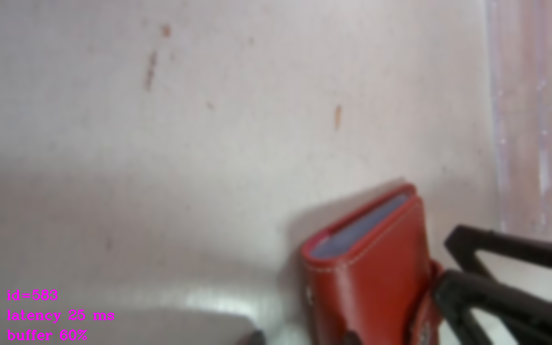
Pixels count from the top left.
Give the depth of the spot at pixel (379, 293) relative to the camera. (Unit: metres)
0.102 meters.
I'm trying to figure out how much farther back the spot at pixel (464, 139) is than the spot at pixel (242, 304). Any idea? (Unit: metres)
0.086 meters.
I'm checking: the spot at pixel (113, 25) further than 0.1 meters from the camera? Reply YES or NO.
NO.
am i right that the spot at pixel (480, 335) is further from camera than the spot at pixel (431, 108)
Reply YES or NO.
NO.
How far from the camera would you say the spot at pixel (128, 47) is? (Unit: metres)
0.075 meters.
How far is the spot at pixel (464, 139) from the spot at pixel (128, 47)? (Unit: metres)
0.191 meters.
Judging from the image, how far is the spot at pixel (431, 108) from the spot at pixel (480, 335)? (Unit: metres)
0.108 meters.
